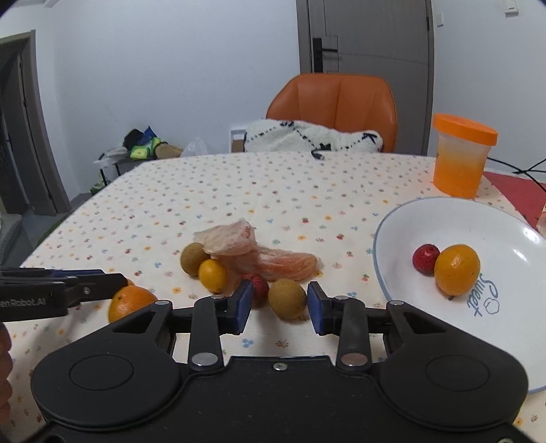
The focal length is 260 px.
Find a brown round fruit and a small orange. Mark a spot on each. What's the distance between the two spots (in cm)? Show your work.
Brown round fruit: at (192, 256), depth ≈ 20.1 cm
Small orange: at (213, 273), depth ≈ 18.7 cm
Difference in the image plane ≈ 2.5 cm
Depth difference = 20.1 - 18.7 = 1.4 cm
Distance = sqrt(difference in the image plane^2 + depth difference^2) = sqrt(2.5^2 + 1.4^2) = 2.9 cm
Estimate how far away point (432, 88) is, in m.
1.291
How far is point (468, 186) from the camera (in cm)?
28.9
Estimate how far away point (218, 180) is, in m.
0.385
